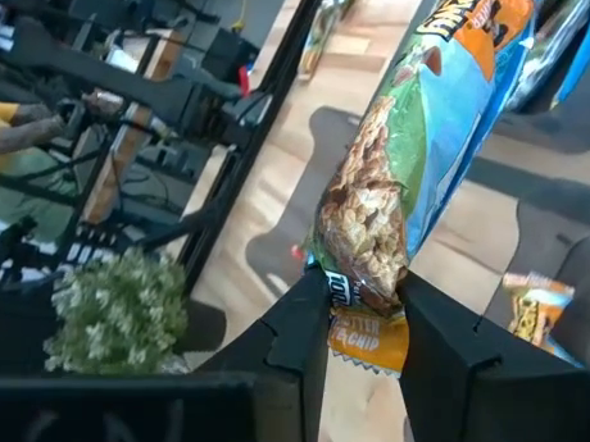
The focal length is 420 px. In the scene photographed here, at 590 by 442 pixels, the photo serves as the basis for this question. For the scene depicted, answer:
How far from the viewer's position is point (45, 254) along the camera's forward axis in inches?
68.14

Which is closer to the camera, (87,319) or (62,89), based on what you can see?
(87,319)

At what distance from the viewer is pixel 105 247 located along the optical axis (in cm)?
178.2

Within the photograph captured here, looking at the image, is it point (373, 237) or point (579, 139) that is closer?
point (373, 237)

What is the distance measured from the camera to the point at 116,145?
5.141 feet

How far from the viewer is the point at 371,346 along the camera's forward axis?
93 mm

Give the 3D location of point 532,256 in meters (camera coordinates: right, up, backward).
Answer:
(0.185, -0.028, -0.311)

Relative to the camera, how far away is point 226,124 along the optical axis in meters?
0.691

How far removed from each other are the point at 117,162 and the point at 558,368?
66.08 inches

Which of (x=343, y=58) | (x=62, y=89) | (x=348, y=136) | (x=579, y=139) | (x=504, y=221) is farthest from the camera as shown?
(x=62, y=89)

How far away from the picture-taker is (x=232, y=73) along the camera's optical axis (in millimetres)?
1962

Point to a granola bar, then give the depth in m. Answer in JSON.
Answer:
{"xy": [412, 168], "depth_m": 0.092}

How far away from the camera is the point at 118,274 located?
0.526 meters

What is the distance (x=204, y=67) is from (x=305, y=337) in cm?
238.5

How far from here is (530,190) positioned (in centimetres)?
32.6

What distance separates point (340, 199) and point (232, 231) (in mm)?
612

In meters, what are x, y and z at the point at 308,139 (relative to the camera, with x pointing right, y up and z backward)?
(0.021, 0.119, -0.608)

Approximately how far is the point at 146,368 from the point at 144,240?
0.234m
